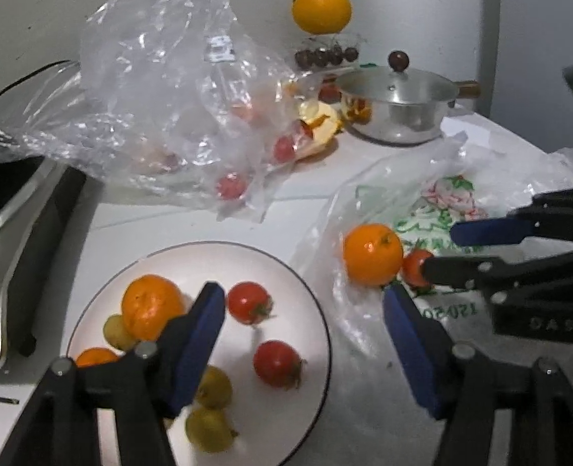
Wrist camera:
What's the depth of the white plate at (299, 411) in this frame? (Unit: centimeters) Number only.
13.8
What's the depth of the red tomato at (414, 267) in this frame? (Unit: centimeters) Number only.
19.5
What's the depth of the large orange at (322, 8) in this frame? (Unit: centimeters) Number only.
37.6
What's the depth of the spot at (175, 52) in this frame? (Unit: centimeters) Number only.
23.6
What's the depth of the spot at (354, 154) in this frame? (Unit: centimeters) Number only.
35.4
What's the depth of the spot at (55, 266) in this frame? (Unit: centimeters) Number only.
27.2
